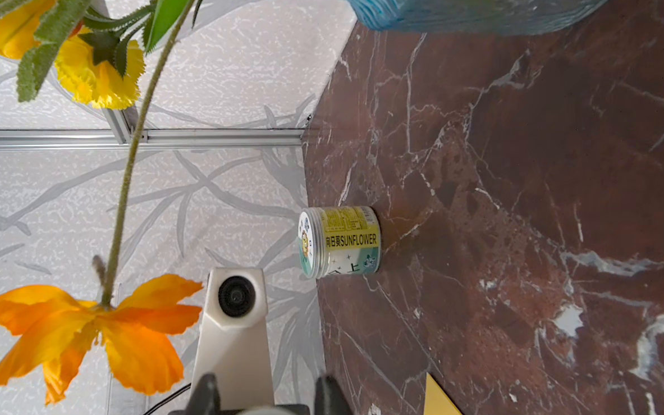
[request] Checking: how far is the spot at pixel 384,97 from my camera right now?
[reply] 45.8cm.
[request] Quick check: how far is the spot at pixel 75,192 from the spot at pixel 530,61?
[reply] 81.9cm.
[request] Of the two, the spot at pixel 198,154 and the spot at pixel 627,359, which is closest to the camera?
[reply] The spot at pixel 627,359.
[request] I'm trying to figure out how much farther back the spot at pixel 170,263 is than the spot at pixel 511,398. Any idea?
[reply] 44.5cm.
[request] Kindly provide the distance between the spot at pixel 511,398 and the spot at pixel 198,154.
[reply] 71.0cm.
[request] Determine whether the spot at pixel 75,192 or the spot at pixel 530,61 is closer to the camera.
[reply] The spot at pixel 530,61.
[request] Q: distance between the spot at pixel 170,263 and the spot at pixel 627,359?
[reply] 71.3cm.
